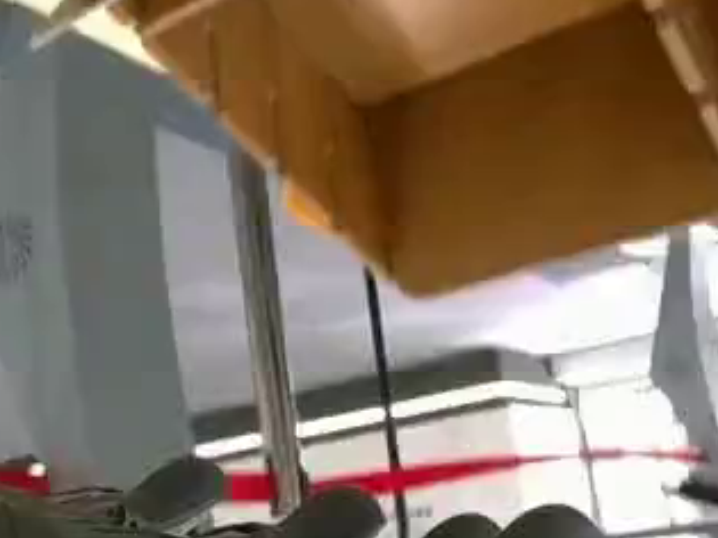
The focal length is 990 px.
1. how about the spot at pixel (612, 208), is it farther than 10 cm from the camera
yes
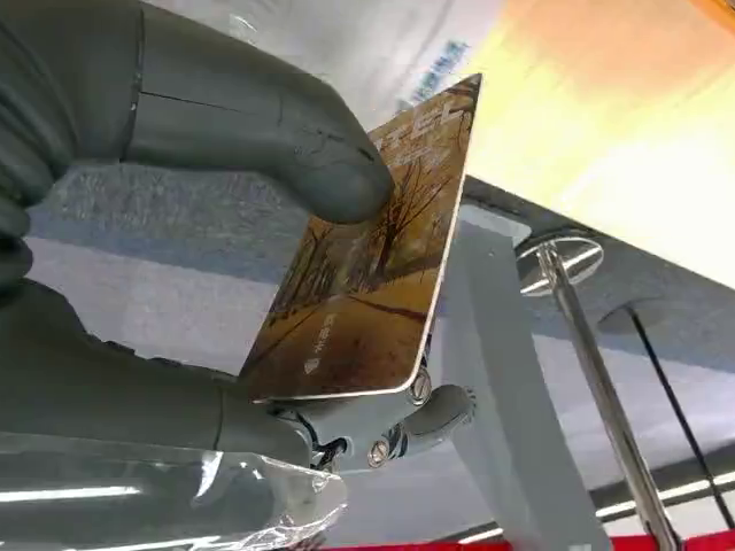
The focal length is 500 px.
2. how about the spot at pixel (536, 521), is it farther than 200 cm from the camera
no
